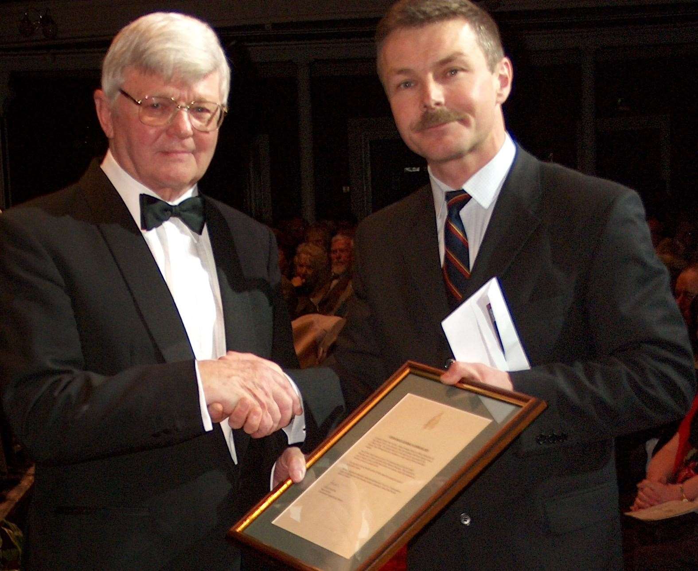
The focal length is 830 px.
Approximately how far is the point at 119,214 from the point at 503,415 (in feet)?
3.28

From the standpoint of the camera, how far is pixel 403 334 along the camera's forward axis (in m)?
1.98

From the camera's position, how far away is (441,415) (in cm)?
171

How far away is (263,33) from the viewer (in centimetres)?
1020

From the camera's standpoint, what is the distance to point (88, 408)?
171cm

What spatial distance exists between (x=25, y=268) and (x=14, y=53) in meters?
10.2

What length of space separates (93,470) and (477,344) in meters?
0.88

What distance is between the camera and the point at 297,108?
12.0m

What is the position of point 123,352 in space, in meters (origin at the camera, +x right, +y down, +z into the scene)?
(-0.50, 0.15, 1.85)

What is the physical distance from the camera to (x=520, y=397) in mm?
1606

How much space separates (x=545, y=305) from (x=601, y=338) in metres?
0.14

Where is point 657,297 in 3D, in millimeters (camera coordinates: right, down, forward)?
(645, 24, 1743)

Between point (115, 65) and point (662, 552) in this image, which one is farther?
point (662, 552)

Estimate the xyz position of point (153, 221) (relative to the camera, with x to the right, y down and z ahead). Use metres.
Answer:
(-0.46, -0.15, 1.97)

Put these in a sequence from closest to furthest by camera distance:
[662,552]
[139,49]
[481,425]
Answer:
[481,425], [139,49], [662,552]

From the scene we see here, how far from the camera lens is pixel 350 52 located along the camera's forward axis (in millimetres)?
10883

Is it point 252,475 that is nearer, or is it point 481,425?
point 481,425

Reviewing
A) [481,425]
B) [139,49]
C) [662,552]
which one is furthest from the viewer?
[662,552]

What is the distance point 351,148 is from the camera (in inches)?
475

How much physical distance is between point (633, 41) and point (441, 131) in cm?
994

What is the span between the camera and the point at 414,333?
1.96 metres

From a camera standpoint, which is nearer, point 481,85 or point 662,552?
point 481,85

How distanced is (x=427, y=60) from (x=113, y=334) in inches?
37.7
